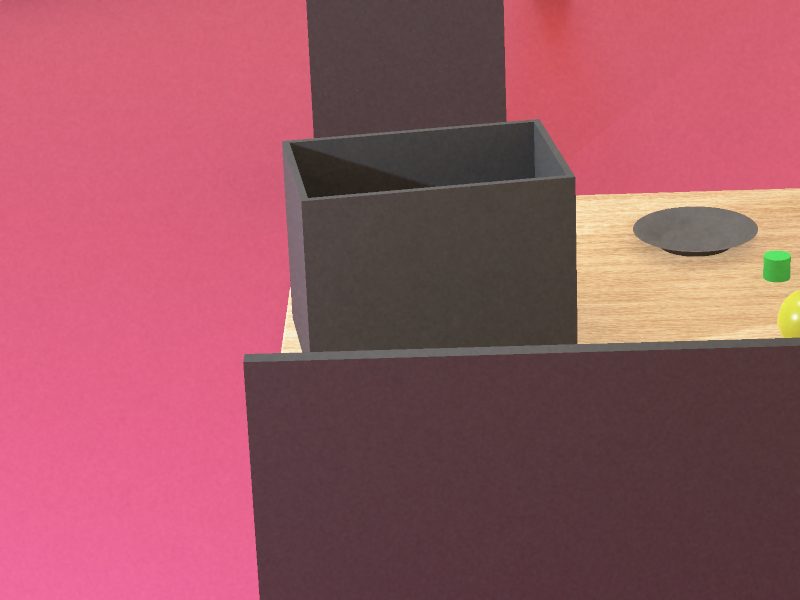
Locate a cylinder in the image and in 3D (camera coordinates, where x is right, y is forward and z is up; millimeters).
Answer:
(776, 266), at (448, 3043, 40)

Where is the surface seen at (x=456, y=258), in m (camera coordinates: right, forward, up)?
(0.062, 2.795, 0.045)

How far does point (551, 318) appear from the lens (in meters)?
2.839

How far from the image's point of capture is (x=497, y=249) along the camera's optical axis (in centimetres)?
279.8

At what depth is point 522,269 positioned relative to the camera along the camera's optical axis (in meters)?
2.811

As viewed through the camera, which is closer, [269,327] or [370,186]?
[370,186]

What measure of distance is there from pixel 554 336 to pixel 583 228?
416 millimetres

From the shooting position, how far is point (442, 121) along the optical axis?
16.182ft

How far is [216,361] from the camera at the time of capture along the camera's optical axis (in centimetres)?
438.2

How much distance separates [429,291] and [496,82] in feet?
7.020

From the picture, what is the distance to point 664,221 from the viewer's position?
10.557 ft

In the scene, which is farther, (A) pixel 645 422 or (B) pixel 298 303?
(B) pixel 298 303

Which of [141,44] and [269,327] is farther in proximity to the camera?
[141,44]

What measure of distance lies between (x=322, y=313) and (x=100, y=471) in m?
1.299

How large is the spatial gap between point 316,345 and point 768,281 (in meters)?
0.590

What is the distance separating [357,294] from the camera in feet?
9.166

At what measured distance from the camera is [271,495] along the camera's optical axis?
2.613 meters

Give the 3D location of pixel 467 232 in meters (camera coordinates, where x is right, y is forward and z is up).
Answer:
(0.073, 2.785, 0.073)
